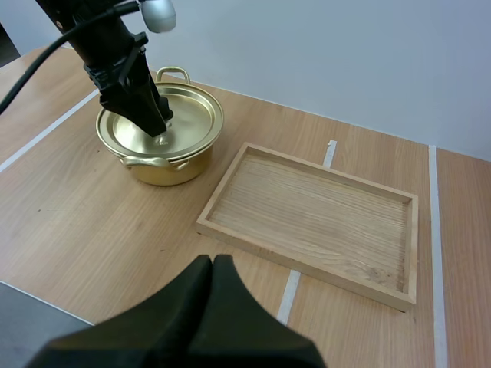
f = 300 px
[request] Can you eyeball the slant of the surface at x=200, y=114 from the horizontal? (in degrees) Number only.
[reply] 10
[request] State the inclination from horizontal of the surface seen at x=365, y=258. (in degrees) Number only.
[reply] 0
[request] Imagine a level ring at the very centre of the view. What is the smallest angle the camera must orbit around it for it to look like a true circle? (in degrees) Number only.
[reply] 39
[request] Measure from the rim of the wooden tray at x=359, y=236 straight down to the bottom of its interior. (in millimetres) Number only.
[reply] 16
